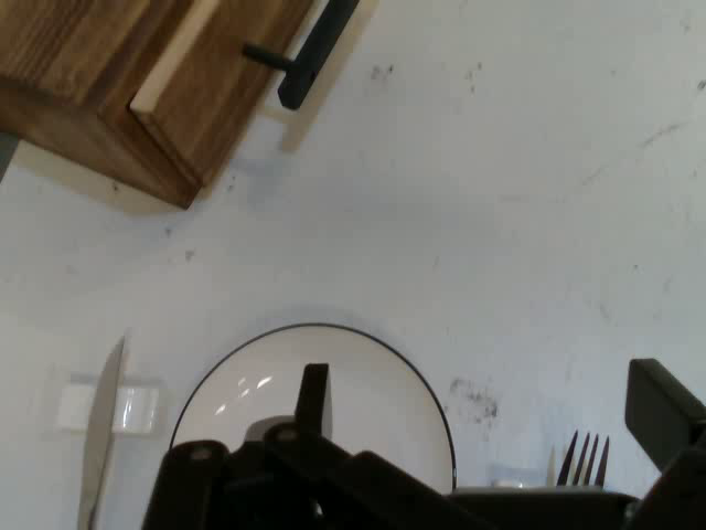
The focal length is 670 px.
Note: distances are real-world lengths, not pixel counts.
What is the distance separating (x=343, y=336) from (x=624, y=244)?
0.673ft

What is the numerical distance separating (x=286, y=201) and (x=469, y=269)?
0.496ft

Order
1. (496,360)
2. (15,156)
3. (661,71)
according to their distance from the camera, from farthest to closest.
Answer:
(15,156)
(661,71)
(496,360)

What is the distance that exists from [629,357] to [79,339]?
39.2cm

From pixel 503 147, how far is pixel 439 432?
21.7 centimetres

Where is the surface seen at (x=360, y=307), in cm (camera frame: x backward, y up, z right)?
(-48.0, -3.1, 0.5)

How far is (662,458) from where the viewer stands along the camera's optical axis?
0.491 feet

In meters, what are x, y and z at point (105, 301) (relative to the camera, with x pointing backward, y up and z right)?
(-0.513, -0.029, -0.190)

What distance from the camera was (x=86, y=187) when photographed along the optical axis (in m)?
0.55

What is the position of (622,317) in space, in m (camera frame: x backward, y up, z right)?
(-0.450, -0.036, 0.180)

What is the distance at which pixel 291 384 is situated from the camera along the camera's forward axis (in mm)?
464

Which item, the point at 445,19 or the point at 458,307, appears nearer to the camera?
the point at 458,307

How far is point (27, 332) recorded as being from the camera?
20.27 inches

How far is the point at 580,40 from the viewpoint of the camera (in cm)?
52.5

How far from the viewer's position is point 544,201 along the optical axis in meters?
0.48

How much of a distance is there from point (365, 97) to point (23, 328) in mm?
321

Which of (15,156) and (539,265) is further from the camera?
(15,156)

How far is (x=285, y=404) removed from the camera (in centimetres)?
46.2

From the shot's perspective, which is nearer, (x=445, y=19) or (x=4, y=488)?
(x=4, y=488)

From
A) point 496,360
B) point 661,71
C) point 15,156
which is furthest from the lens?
point 15,156

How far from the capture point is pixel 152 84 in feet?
1.39

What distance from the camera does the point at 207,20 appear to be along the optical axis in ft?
1.43

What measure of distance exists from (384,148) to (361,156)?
19 millimetres
